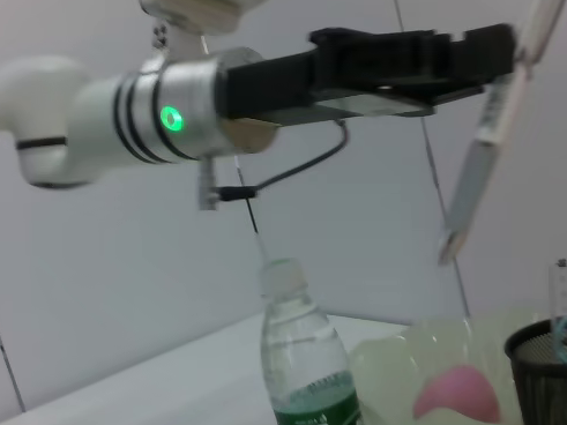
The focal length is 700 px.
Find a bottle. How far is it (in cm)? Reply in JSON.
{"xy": [307, 377], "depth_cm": 46.2}
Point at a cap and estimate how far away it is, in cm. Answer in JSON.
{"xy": [282, 276], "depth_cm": 46.2}
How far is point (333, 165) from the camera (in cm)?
89.2
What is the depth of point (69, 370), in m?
0.969
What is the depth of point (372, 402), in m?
0.600
